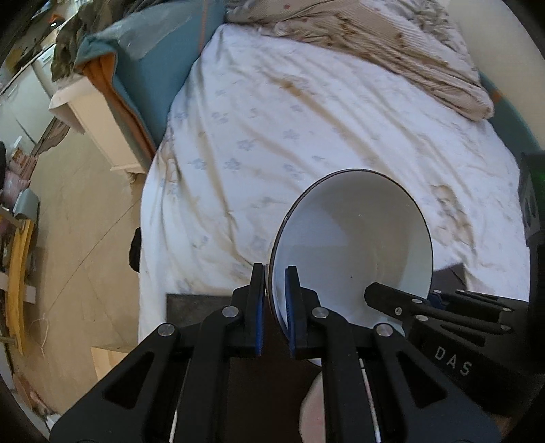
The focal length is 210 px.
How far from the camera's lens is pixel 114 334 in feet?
1.726

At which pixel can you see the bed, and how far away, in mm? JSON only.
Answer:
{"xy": [307, 130], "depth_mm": 336}

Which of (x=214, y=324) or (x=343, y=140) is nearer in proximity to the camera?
(x=214, y=324)

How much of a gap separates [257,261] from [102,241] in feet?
2.697

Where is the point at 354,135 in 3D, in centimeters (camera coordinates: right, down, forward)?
(14.7, -15.3, 34.1)

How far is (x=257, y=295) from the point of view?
0.086m

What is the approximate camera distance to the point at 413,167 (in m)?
0.337

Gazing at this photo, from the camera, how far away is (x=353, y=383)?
1.60 inches

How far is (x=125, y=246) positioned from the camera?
66.9 cm

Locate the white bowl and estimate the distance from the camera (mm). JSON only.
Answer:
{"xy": [354, 235], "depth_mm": 141}

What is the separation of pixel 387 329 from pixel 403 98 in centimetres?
63.4

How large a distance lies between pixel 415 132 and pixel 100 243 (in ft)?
3.719

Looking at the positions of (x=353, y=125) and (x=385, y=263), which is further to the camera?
(x=353, y=125)

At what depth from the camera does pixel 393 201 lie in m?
0.121

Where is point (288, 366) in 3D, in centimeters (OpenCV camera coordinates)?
(1.6, 16.9, 19.7)

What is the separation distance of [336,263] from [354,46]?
0.818m

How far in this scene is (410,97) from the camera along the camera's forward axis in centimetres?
45.6

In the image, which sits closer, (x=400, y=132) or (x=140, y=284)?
(x=140, y=284)

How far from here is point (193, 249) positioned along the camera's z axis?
240mm
